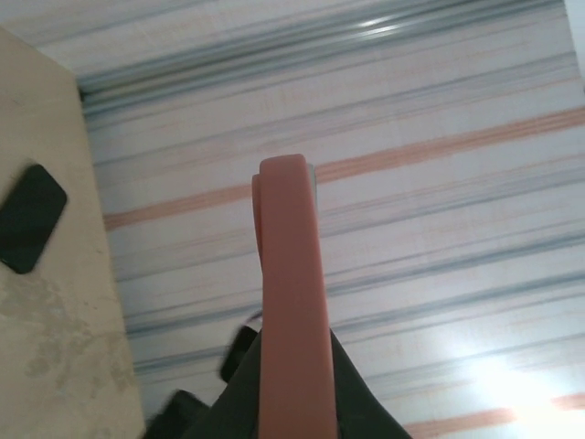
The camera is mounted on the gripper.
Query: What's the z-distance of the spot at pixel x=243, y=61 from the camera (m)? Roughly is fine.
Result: The camera is 0.69 metres from the spot at pixel x=243, y=61.
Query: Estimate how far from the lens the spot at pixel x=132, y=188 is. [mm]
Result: Roughly 712 millimetres from the viewpoint.
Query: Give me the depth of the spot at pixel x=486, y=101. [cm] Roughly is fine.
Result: That's 68 centimetres.
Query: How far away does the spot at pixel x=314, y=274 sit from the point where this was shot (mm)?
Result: Close to 76 millimetres.
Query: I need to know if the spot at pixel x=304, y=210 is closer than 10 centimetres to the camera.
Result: yes
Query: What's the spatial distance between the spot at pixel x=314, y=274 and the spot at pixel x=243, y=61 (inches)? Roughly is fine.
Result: The distance is about 27 inches.
